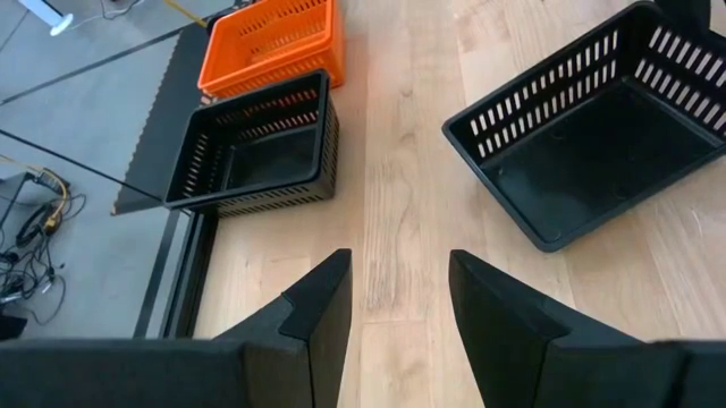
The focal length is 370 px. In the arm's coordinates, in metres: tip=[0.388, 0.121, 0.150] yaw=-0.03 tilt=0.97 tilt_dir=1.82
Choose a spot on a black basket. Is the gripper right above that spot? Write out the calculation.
Black basket: pixel (601, 126)
Spot straight below the gripper: (475, 360)
Error right in the picture: about 0.116 m
Error up in the picture: about 0.152 m
Picture right, in the arm's axes = (cos(yaw), sin(yaw)) = (cos(-0.03), sin(-0.03)) = (1.000, -0.030)
Picture up, in the arm's axes = (-sin(yaw), cos(yaw)) = (0.030, 1.000)
Move = error right * picture right + error up * picture up = 0.116 * (1.000, -0.030) + 0.152 * (0.030, 1.000) = (0.121, 0.149) m
Target = tip + move = (0.388, 0.121) + (0.121, 0.149) = (0.509, 0.270) m
Distance to move = sqrt(0.121^2 + 0.149^2) = 0.192 m
Lined up (within 0.02 m)? 0.192 >= 0.02, so no
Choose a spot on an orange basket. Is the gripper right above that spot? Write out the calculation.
Orange basket: pixel (276, 41)
Spot straight below the gripper: (475, 360)
Error right in the picture: about -0.179 m
Error up in the picture: about 0.378 m
Picture right, in the arm's axes = (cos(yaw), sin(yaw)) = (cos(-0.03), sin(-0.03)) = (1.000, -0.030)
Picture up, in the arm's axes = (-sin(yaw), cos(yaw)) = (0.030, 1.000)
Move = error right * picture right + error up * picture up = -0.179 * (1.000, -0.030) + 0.378 * (0.030, 1.000) = (-0.168, 0.383) m
Target = tip + move = (0.388, 0.121) + (-0.168, 0.383) = (0.220, 0.504) m
Distance to move = sqrt((-0.168)^2 + 0.383^2) = 0.418 m
Lined up (within 0.02 m)? 0.418 >= 0.02, so no
